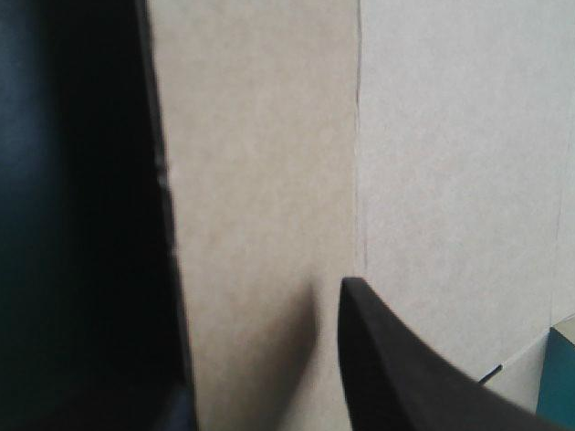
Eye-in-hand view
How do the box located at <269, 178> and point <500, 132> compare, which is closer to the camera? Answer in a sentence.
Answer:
In this photo, of the box located at <269, 178> and point <500, 132>, the one closer to the camera is the box located at <269, 178>.
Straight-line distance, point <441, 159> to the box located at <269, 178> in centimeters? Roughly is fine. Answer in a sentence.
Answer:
Measured in 3D, the distance from point <441, 159> to the box located at <269, 178> is 12 cm.
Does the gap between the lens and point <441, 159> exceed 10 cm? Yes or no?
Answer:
Yes.
